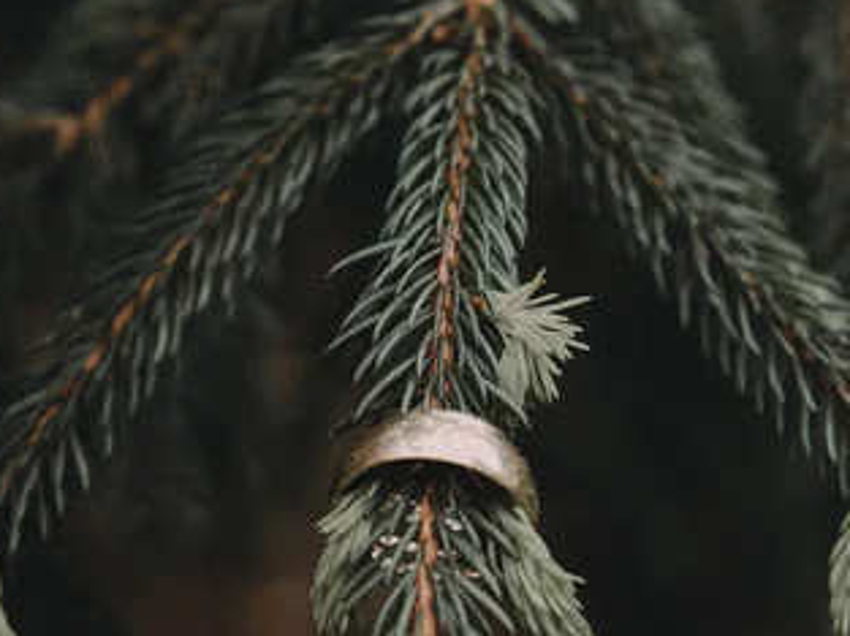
The gold wedding ring at pixel <444, 449> lies at a distance from the evergreen tree branch at pixel <430, 512> of about 0.009 m.
